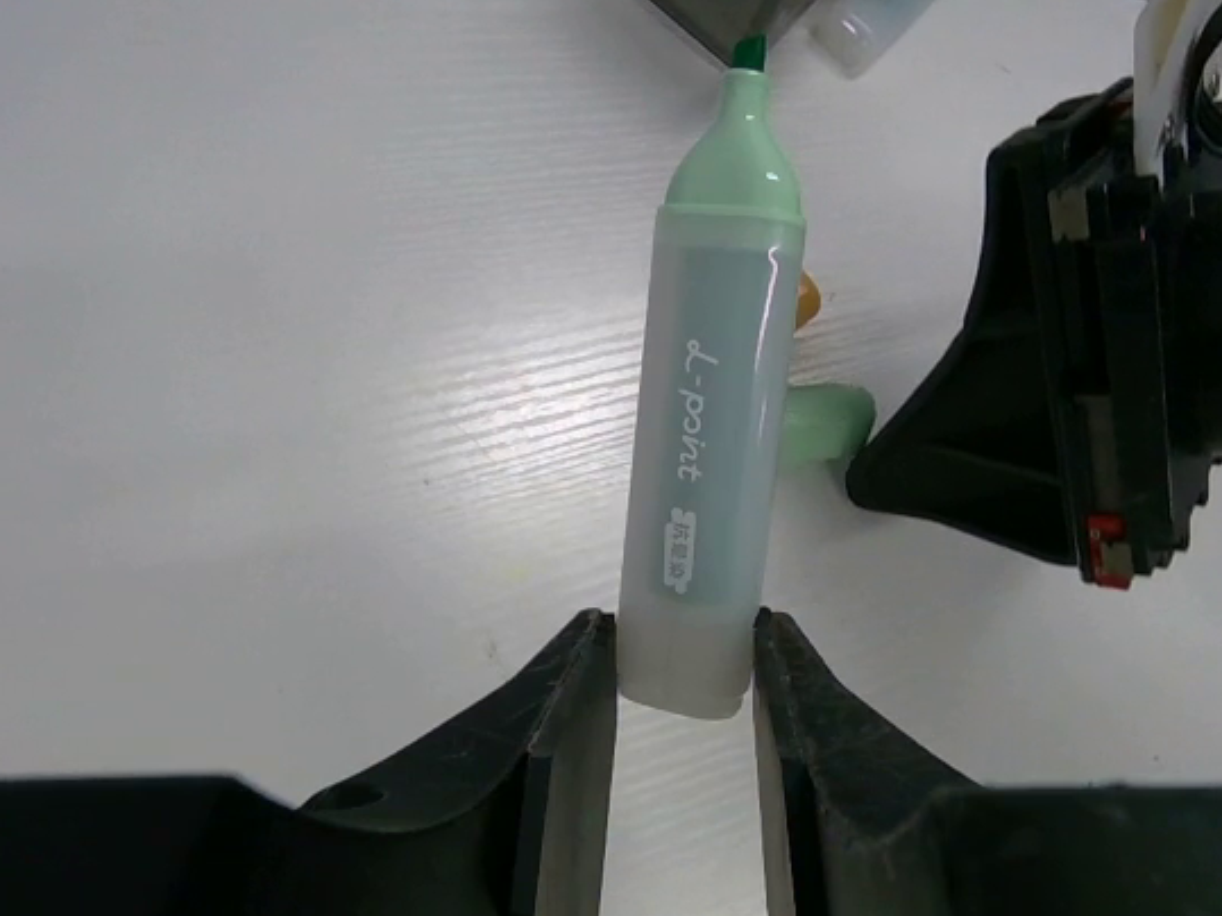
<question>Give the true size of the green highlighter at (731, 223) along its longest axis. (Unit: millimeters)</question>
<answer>Estimated 101 millimeters.</answer>
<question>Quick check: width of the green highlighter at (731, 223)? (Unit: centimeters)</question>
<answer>It's about 2.2 centimeters across.</answer>
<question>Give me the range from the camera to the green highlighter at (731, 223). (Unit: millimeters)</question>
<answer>125 millimeters, roughly.</answer>
